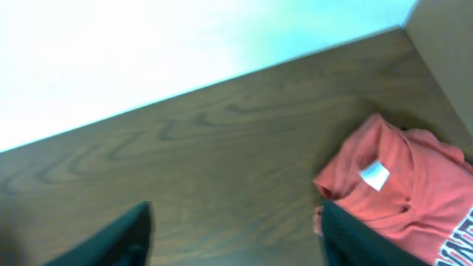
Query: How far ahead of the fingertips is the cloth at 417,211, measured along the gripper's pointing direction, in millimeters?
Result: 168 millimeters
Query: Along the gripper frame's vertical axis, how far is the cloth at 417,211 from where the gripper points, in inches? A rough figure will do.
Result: 6 inches down
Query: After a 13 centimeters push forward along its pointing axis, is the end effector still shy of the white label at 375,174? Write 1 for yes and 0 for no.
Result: 1
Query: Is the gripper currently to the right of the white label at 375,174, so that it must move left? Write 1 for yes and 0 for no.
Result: 0
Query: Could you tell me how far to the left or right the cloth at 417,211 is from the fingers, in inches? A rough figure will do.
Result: 9 inches right
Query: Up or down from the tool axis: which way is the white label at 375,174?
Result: down
